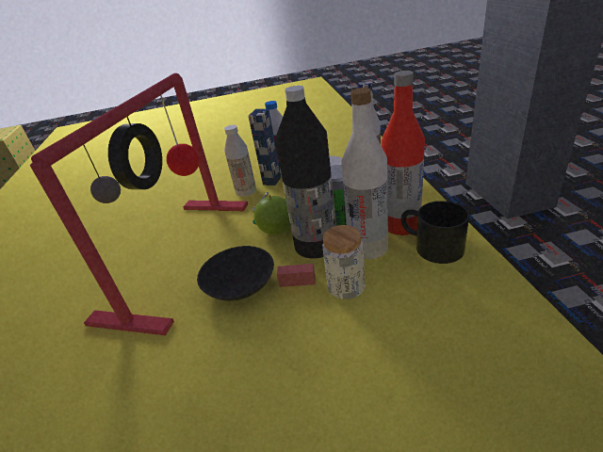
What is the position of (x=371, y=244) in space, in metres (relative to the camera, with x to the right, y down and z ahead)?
(0.127, 0.033, 0.722)

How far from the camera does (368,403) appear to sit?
0.513m

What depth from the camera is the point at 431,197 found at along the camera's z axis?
885 mm

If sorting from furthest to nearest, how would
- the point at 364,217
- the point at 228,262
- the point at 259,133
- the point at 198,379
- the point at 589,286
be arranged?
the point at 589,286
the point at 259,133
the point at 228,262
the point at 364,217
the point at 198,379

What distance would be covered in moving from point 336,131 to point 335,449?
3.205 ft

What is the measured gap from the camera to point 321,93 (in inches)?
63.19

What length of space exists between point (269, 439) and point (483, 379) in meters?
0.285

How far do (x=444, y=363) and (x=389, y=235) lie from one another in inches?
11.81

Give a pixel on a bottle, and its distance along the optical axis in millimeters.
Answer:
[305,174], 661 millimeters

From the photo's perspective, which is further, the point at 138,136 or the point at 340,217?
the point at 340,217

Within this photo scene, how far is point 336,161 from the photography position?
1.065 metres

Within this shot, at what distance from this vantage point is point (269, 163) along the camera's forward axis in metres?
0.988

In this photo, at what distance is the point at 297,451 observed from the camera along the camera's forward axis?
18.73 inches

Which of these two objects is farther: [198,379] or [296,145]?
[296,145]

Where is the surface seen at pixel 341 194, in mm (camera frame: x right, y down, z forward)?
(78, -61, 775)

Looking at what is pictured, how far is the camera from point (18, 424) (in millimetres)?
556

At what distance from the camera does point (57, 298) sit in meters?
0.770

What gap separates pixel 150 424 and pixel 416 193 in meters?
0.567

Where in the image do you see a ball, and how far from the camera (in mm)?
(105, 189), 603 mm
